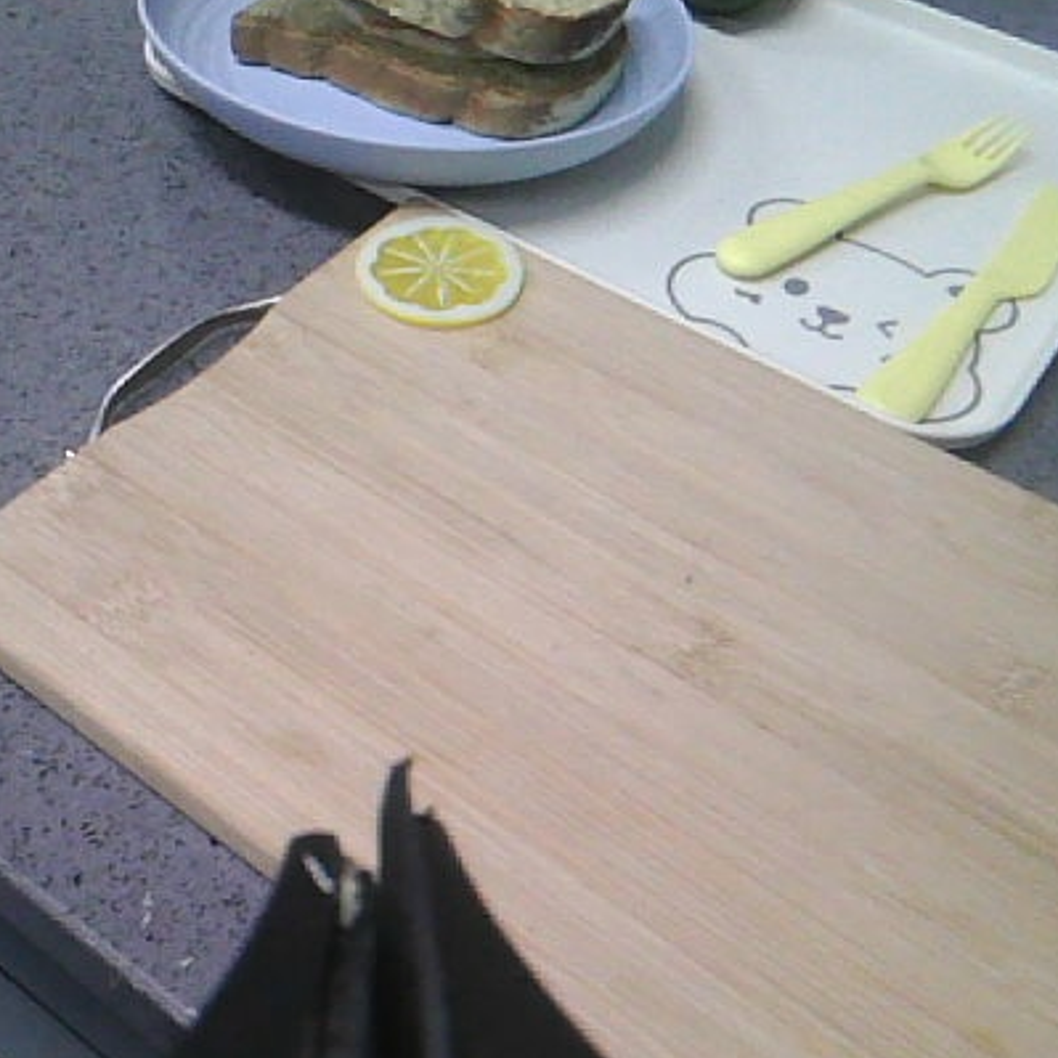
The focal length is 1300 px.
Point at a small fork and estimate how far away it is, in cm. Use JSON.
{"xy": [982, 149], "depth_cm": 53.1}
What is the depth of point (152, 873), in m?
0.326
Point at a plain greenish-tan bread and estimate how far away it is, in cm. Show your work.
Position in the image: (306, 30)
Edge pixels: (234, 26), (611, 91)
Apparent span = sqrt((611 - 234)^2 + (91 - 26)^2) = 383 px
Actual span ≈ 15.2 cm
Distance from the camera = focal length * actual span / apparent span = 1300 * 15.2 / 383 = 51.6 cm
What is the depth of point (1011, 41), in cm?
57.9
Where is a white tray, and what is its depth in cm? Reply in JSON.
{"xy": [807, 99], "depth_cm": 56.2}
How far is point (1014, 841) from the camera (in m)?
0.325
